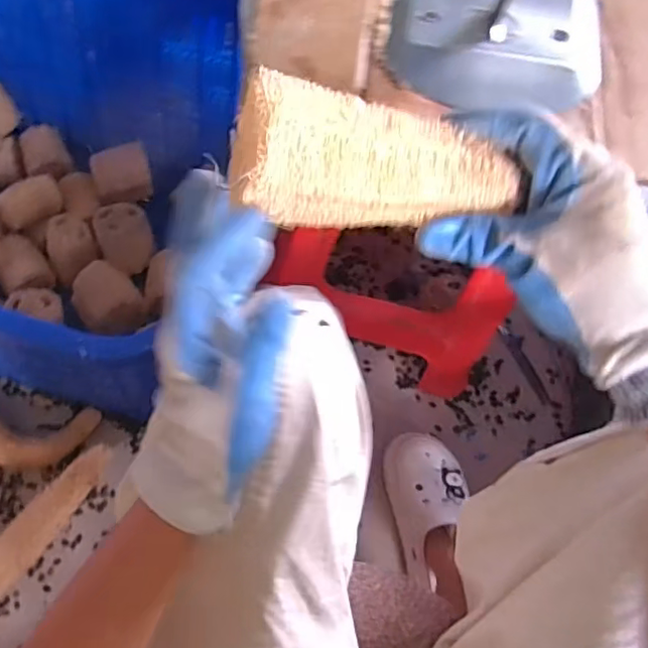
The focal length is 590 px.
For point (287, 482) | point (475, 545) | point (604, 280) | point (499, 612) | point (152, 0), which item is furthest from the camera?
point (152, 0)

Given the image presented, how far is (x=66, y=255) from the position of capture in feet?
2.94

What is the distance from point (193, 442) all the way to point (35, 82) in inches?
39.27

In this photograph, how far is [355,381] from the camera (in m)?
0.45

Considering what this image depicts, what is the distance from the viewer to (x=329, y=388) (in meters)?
0.42

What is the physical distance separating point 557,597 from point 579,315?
23.1cm

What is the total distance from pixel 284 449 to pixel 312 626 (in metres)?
0.13

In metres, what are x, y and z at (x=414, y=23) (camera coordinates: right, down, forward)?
(0.077, -0.277, 0.585)

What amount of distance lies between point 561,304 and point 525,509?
255mm

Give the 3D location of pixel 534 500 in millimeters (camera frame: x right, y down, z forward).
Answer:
(164, 145, 510)

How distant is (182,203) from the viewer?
0.33 m

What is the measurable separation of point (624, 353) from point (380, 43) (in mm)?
386

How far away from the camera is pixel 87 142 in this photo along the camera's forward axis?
1084 millimetres

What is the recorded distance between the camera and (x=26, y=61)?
1005mm

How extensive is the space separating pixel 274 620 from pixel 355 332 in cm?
51.5

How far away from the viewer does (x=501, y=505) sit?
53.0 cm

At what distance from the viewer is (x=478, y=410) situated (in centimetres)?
99.0

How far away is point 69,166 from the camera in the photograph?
3.313ft

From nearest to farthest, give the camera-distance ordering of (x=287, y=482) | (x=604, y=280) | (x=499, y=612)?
(x=604, y=280) → (x=287, y=482) → (x=499, y=612)

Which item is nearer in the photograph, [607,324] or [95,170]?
[607,324]

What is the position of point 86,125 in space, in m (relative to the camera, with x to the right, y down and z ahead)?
(-0.453, -0.372, 1.064)

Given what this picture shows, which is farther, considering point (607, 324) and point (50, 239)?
point (50, 239)

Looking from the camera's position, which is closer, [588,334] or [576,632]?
[588,334]
